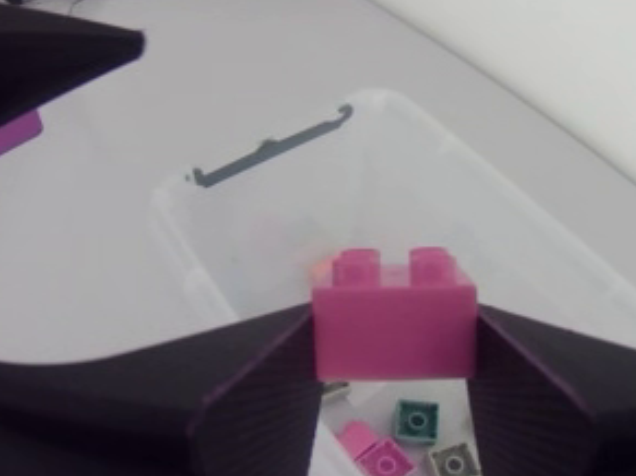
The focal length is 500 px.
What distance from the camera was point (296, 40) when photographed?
2.261ft

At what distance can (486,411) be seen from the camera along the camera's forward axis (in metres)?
0.089

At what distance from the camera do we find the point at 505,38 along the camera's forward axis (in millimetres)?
602

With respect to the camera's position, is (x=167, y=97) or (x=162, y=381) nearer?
(x=162, y=381)

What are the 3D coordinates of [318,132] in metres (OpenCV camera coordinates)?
(-0.001, -0.071, 0.330)

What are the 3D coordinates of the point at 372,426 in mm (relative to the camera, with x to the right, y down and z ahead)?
(38, 149, 369)

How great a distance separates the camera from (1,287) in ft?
1.395

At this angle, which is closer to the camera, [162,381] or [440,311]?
[162,381]

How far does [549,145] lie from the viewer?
0.575 metres

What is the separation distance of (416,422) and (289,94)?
42.3cm

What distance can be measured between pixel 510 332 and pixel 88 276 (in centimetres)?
44.1

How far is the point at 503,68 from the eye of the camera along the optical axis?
633 millimetres

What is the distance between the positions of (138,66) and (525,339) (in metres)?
0.684

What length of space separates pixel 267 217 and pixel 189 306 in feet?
0.429

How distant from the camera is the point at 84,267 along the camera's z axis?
17.54 inches

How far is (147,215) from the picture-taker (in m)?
0.485

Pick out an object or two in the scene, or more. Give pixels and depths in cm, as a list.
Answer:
- container [269,219]: 35.9 cm
